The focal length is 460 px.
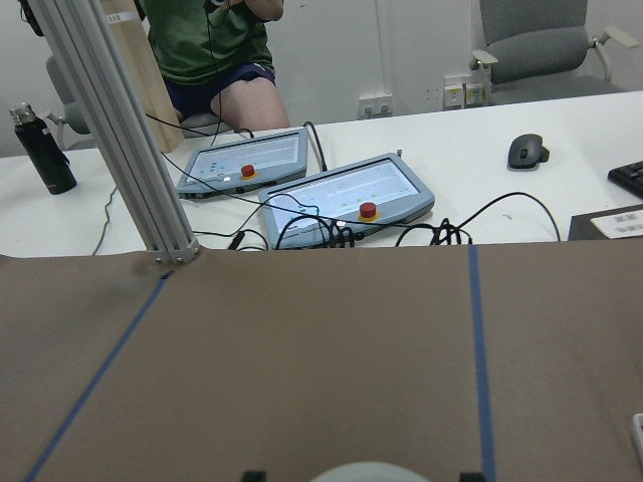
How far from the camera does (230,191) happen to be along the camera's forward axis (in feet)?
3.291

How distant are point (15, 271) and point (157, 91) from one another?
0.690m

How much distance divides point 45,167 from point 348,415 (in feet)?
3.569

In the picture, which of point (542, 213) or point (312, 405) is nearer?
point (312, 405)

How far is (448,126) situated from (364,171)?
0.304m

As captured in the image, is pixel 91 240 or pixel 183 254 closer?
pixel 183 254

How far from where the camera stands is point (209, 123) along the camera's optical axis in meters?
1.531

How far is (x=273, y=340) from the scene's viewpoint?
1.649 ft

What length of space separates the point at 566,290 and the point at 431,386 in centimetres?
18.6

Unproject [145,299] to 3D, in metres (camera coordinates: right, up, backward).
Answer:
(-0.229, -0.078, -0.600)

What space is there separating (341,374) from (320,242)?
32.5 centimetres

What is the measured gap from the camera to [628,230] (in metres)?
0.595

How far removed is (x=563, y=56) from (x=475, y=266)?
1845mm

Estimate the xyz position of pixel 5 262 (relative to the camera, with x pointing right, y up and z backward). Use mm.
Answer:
(-509, -37, -742)

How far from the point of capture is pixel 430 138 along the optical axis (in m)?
1.064

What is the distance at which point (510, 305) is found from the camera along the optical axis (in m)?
0.482

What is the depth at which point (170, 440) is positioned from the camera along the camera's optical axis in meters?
0.424

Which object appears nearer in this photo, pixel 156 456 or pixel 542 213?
pixel 156 456

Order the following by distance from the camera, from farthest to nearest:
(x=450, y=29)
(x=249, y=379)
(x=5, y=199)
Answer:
(x=450, y=29) → (x=5, y=199) → (x=249, y=379)

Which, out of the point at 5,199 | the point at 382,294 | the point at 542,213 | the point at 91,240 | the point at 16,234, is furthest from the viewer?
the point at 5,199

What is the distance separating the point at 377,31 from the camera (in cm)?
223.2

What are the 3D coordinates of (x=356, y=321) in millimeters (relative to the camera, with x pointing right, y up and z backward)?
(36, -89, -503)

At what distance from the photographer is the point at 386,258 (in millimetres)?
581
